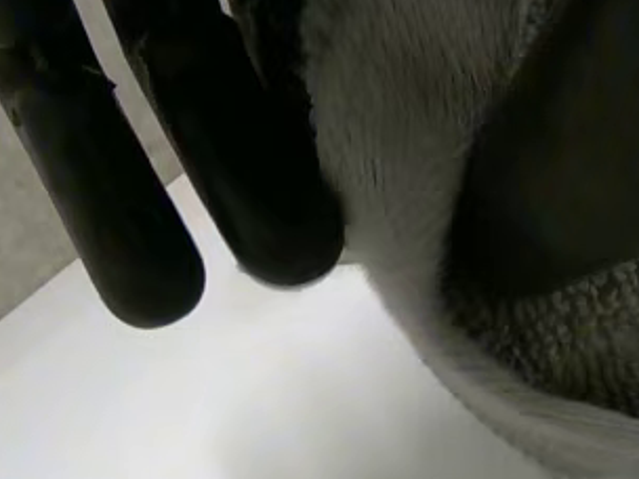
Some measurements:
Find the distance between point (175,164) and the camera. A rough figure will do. It's about 64 cm away.
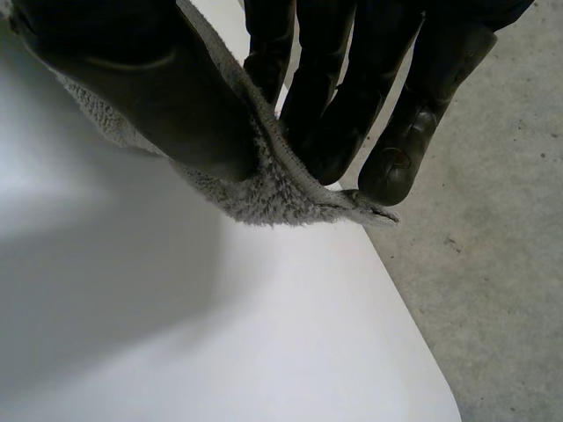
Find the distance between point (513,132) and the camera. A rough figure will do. It's about 47 cm away.
